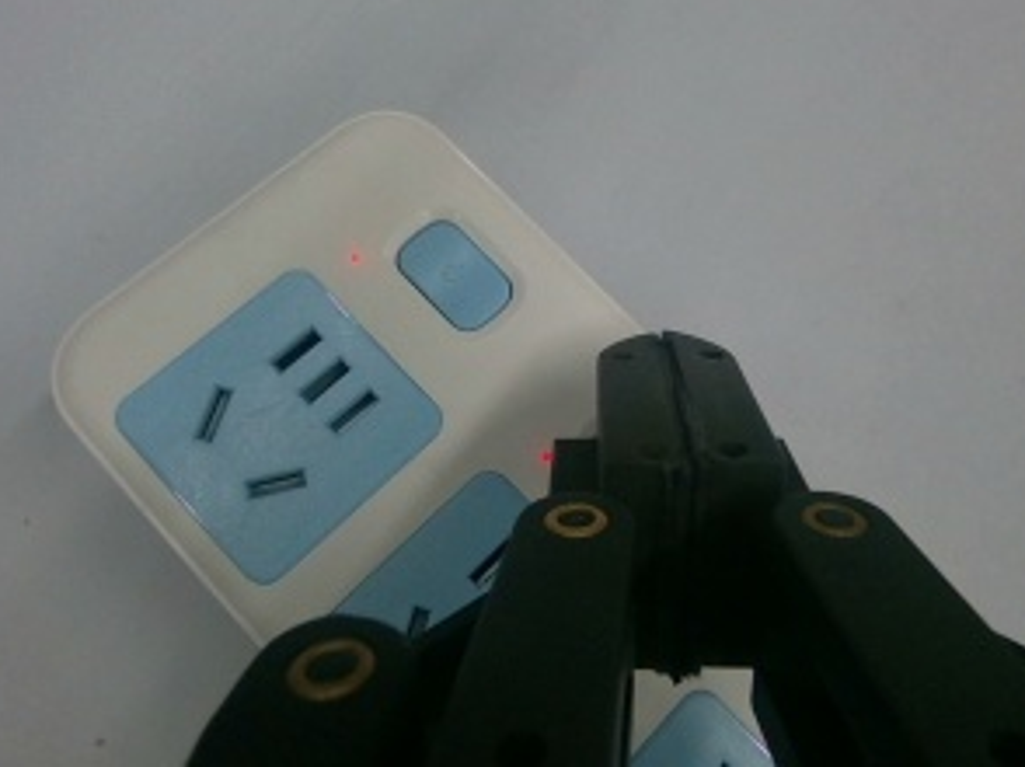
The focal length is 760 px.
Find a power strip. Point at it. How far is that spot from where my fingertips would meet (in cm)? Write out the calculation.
Where the fingertips would meet: pixel (653, 399), depth: about 11.4 cm
Power strip: pixel (325, 381), depth: about 11.1 cm
Ahead = object depth - fingertip depth = 11.1 - 11.4 = -0.3 cm
Right of the fingertips: about -4.8 cm
Down from the fingertips: about -0.3 cm
Distance = sqrt(ahead^2 + right^2 + down^2) = sqrt((-0.3)^2 + (-4.8)^2 + (-0.3)^2) = 4.8 cm
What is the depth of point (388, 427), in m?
0.11
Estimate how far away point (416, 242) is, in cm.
11.9
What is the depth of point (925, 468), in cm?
14.9
